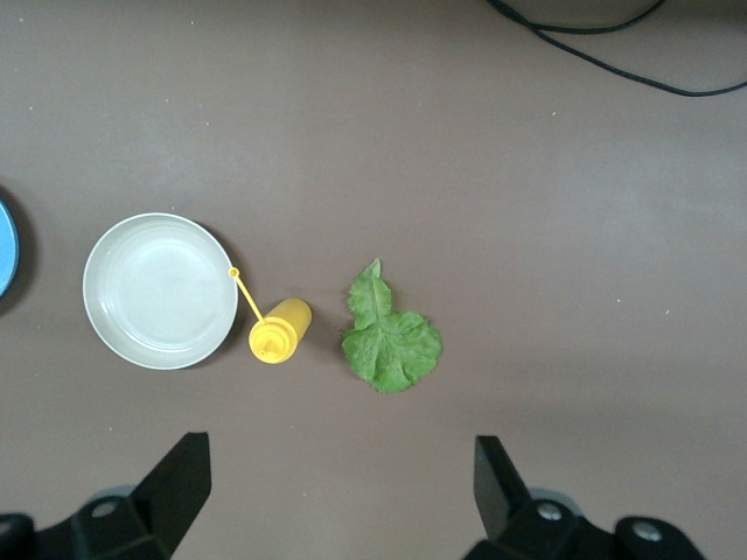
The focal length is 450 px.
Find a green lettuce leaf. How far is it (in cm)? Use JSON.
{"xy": [392, 349], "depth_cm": 56.8}
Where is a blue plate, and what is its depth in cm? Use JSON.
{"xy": [8, 236], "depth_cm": 56.5}
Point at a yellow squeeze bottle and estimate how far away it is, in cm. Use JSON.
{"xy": [278, 331], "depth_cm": 43.0}
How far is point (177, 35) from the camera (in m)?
0.552
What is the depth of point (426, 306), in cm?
57.3
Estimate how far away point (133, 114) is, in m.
0.562
